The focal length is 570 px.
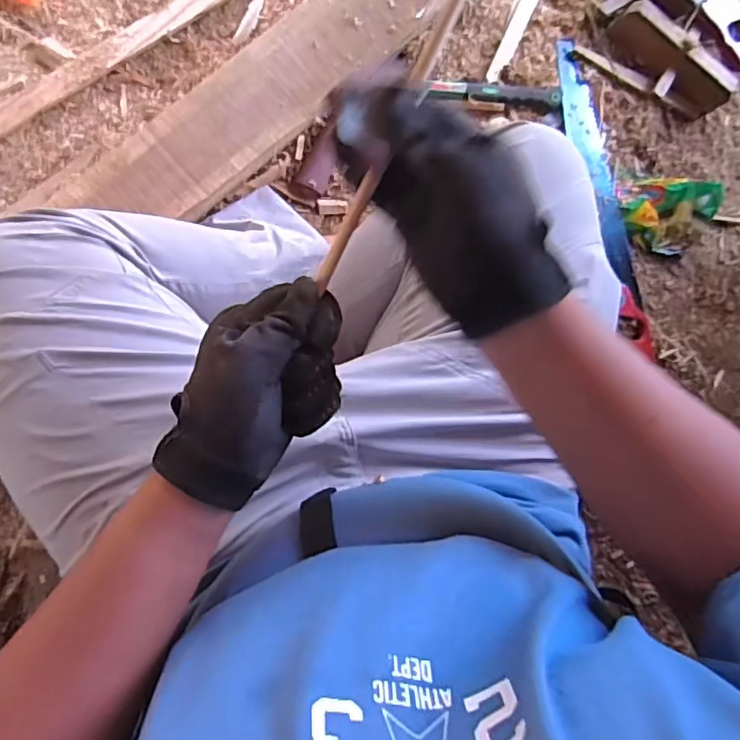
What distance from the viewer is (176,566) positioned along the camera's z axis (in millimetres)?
359

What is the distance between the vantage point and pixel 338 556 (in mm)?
373

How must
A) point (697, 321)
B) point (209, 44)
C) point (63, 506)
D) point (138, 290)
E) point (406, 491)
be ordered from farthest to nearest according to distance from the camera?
1. point (697, 321)
2. point (209, 44)
3. point (138, 290)
4. point (63, 506)
5. point (406, 491)

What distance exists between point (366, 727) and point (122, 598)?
0.528ft

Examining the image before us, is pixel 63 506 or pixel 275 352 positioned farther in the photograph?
pixel 63 506

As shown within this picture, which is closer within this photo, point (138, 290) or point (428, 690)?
point (428, 690)

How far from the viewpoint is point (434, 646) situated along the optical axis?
12.27 inches

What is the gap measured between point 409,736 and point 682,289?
0.756 m

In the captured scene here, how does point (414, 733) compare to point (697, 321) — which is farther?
point (697, 321)

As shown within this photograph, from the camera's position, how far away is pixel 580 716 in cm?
25.5

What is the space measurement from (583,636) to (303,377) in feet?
0.648

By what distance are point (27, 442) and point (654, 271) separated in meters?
0.800

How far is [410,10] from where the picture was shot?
710 mm

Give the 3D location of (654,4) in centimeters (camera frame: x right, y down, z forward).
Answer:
(39.9, -51.7, 76.6)

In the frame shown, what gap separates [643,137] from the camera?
0.812m

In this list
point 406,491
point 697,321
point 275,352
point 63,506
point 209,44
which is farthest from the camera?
point 697,321

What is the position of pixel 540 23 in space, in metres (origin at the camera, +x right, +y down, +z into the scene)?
(0.246, -0.504, 0.782)

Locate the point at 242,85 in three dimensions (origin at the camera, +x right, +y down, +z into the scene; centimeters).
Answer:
(-16.0, -35.8, 66.7)

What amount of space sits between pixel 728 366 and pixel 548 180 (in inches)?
18.67

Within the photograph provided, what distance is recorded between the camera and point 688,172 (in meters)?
0.842

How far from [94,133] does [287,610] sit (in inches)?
26.13

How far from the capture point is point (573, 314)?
34.2 cm

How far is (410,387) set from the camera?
19.98 inches
